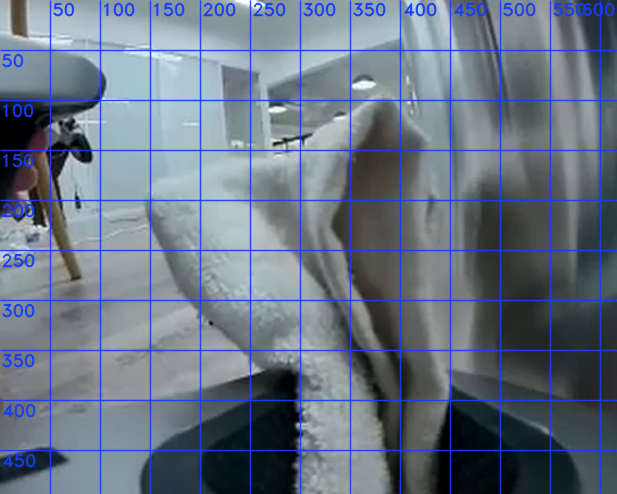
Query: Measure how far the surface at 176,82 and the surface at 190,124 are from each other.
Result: About 2.2 ft apart.
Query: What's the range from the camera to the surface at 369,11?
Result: 12.9 ft from the camera.
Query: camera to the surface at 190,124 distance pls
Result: I'd estimate 15.0 ft.
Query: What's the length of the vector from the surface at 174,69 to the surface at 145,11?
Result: Somewhere around 3.1 ft.
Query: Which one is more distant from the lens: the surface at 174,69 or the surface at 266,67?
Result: The farther one is the surface at 266,67.
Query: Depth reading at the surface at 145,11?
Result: It's roughly 11.8 ft from the lens.
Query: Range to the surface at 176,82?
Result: I'd estimate 14.0 ft.
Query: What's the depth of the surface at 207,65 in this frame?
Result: Close to 15.0 ft.
